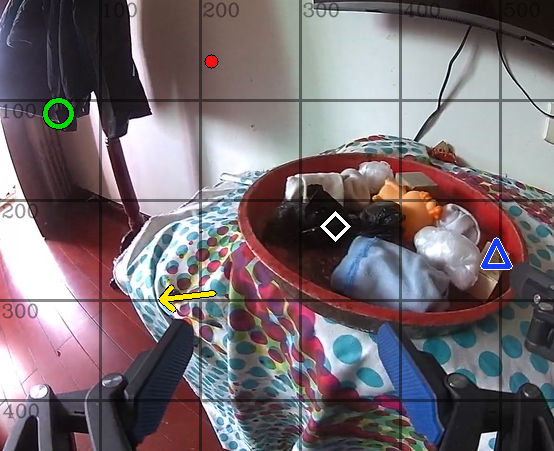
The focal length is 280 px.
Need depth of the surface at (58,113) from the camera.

58.1 centimeters

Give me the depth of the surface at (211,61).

75.0 centimeters

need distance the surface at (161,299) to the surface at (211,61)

70.1 centimeters

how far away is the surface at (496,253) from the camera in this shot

22.0 centimeters

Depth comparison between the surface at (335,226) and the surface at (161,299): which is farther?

the surface at (161,299)

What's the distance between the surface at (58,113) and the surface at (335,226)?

81.8 centimeters

